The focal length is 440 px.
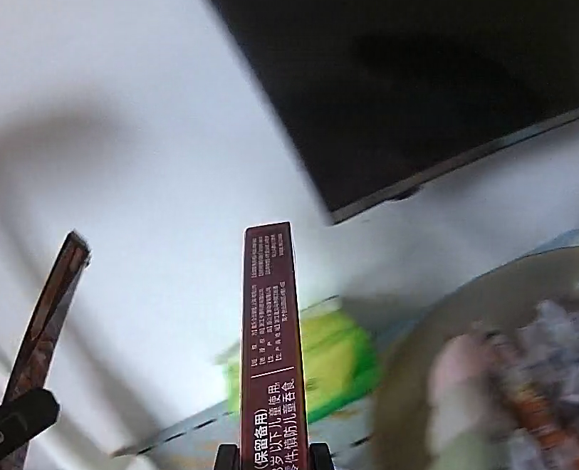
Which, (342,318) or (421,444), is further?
(342,318)

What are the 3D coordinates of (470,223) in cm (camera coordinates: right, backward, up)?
(19.4, -44.8, 2.0)

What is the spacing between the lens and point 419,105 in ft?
1.018

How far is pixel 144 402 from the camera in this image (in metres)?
0.445

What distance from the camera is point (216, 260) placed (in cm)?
42.2

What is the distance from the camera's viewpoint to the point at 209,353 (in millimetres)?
443

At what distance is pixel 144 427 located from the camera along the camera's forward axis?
1.484ft

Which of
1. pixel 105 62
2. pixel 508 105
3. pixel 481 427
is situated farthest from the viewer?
pixel 105 62

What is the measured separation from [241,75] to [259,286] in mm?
293

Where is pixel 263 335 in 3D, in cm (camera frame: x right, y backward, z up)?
(-0.8, -13.1, -3.0)

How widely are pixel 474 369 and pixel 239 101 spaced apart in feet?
0.973

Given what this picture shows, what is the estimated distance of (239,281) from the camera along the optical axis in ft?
1.412

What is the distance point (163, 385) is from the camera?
1.456 feet

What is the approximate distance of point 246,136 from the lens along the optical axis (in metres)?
0.400

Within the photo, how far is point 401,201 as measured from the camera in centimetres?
43.3

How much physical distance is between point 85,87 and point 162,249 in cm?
17.8

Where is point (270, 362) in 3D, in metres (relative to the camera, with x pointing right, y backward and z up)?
(-0.005, -0.122, -0.036)

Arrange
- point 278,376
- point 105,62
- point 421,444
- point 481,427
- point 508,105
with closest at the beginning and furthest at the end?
point 278,376 → point 481,427 → point 421,444 → point 508,105 → point 105,62

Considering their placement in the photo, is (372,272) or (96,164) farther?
(372,272)

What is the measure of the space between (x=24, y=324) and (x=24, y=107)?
9.01 inches

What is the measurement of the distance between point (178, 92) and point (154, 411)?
0.342 metres

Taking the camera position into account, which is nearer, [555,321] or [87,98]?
[555,321]

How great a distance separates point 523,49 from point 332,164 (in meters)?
0.198
